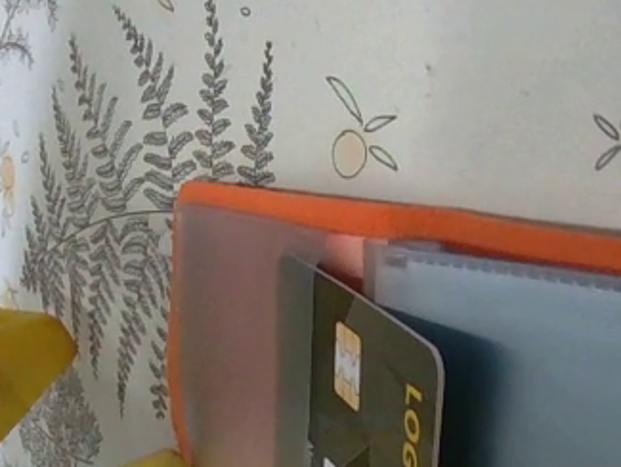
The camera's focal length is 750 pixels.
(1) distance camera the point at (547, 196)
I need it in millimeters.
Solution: roughly 92 mm
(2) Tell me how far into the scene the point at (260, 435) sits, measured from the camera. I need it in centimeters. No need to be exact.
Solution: roughly 14 cm
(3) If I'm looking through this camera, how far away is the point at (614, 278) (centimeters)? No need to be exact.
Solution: roughly 8 cm
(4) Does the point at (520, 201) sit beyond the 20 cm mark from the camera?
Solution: nope
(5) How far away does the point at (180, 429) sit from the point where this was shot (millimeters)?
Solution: roughly 173 mm
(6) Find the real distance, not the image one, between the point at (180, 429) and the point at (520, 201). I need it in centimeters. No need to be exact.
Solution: roughly 11 cm
